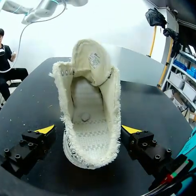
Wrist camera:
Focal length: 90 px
the spot at <105, 28> to the shoe at <88, 123> straight line (cm) ... 160.5
less depth (the shoe at <88, 123> vs the spot at <105, 28>) ... shoe at <88, 123>
additional distance the spot at <143, 119> beyond the spot at <68, 101> (cm) ... 5.9
distance camera to the spot at <45, 58> (cm) ... 122.1
